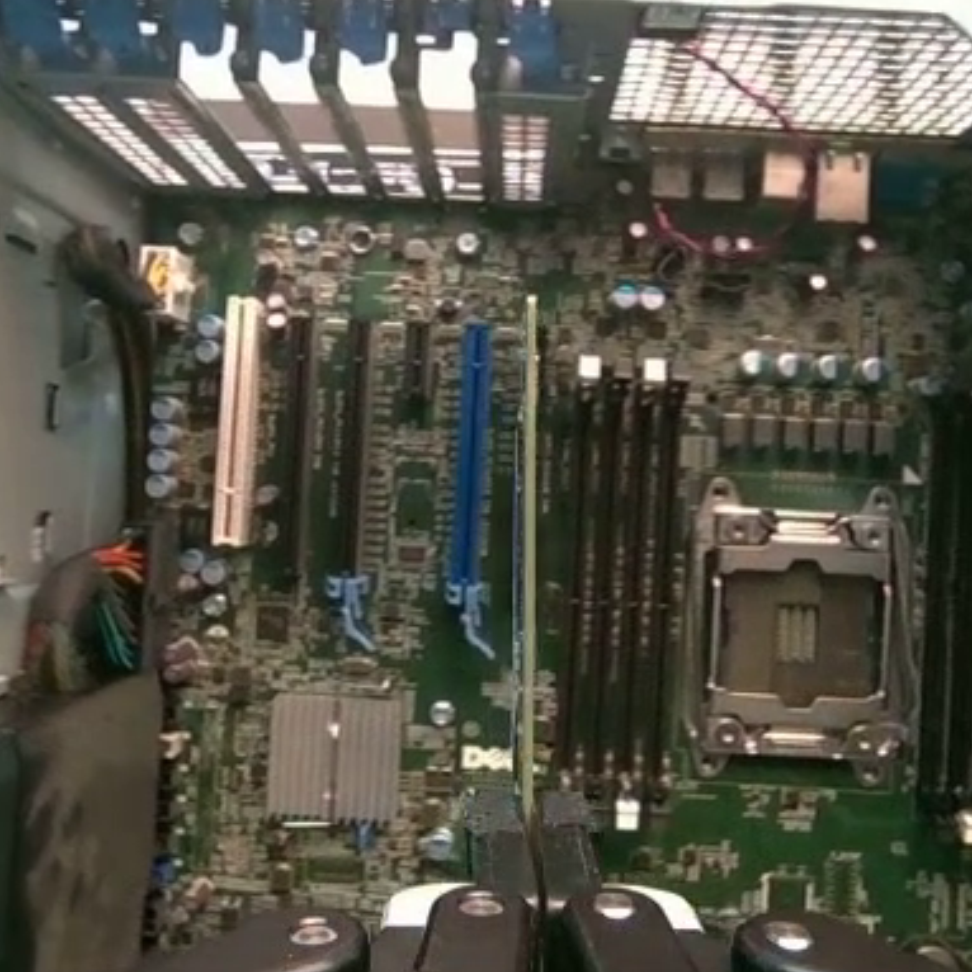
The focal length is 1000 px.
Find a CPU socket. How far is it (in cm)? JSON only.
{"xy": [800, 602], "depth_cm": 34.5}
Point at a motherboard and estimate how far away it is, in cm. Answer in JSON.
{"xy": [625, 503], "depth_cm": 34.8}
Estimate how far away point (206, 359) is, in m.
0.351
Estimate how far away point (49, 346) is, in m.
0.295
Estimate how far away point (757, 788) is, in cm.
34.5
